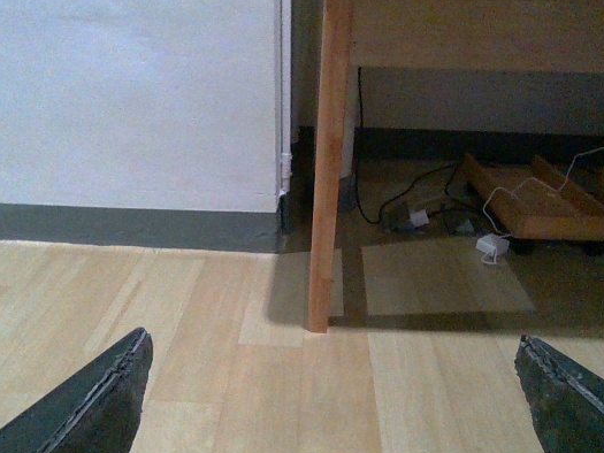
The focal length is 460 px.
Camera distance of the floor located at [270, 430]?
67.5 centimetres

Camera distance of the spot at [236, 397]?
73.1 centimetres

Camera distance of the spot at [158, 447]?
64.3 centimetres

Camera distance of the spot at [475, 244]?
116.0 centimetres

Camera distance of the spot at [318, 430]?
67.6 centimetres

